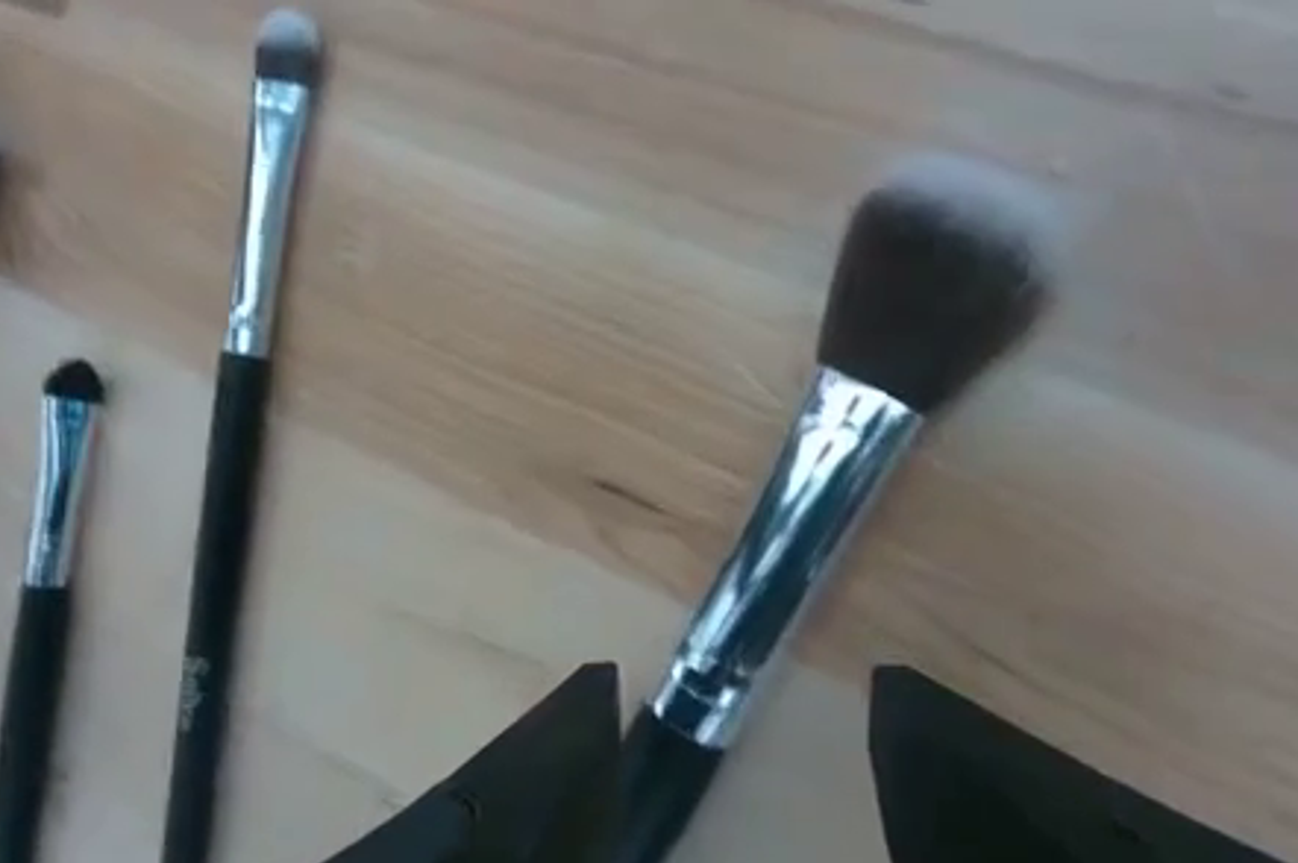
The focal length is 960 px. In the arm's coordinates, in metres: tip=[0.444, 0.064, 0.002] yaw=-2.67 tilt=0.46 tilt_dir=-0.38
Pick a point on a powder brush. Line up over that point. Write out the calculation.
Powder brush: at (806, 529)
Where the gripper would land: (759, 682)
Error right in the picture ≈ 0.006 m
Error up in the picture ≈ 0.018 m
Picture right, in the arm's axes = (cos(yaw), sin(yaw)) = (cos(-2.67), sin(-2.67)) = (-0.891, -0.454)
Picture up, in the arm's axes = (-sin(yaw), cos(yaw)) = (0.454, -0.891)
Move = error right × picture right + error up × picture up = 0.006 × (-0.891, -0.454) + 0.018 × (0.454, -0.891) = (0.003, -0.019) m
Target = tip + move = (0.444, 0.064) + (0.003, -0.019) = (0.447, 0.045) m
Length of the move = √(0.003² + (-0.019)²) = 0.019 m
Lined up before moving (within 0.02 m)? 0.019 < 0.02, so yes
